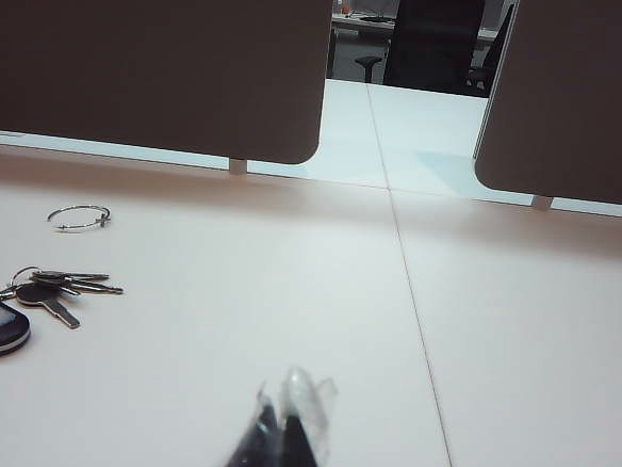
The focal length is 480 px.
Input: What's the camera depth reading for pixel (x=294, y=190), in centimeters? Just the number.
Output: 59.3
Input: Compute the depth of pixel (x=465, y=326) in camera coordinates. I need it in centimeters. Just the number.
Output: 38.6
Input: Depth-wise, pixel (x=444, y=262) or pixel (x=272, y=164): which comes first?
Output: pixel (x=444, y=262)
Input: Distance of pixel (x=5, y=163) from the lens, in centimeters? Just the number.
Output: 57.0
Input: Let me know the depth of pixel (x=211, y=67). I need it in centimeters. Just the number.
Output: 53.4
Input: Could you work out the distance between pixel (x=6, y=129) and pixel (x=294, y=190), in centimeters? Just the number.
Output: 34.2
Input: Quick sanity check: pixel (x=6, y=129) more than 110 cm out from the camera? True or false?
Output: false
